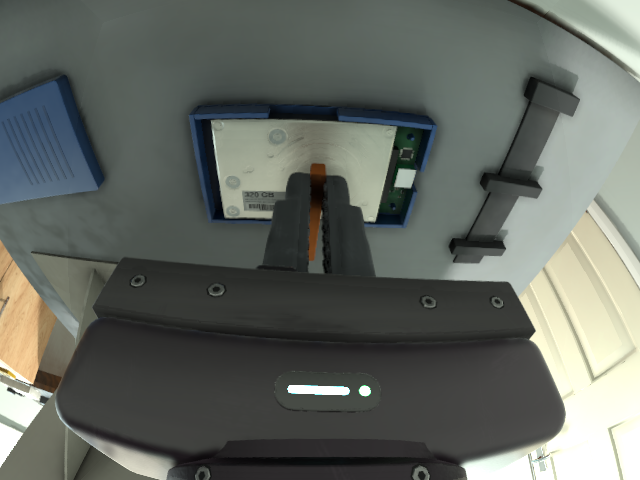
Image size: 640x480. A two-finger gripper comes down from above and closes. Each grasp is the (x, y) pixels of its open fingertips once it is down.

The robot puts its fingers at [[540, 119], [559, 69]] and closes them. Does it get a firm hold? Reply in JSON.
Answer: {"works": true}

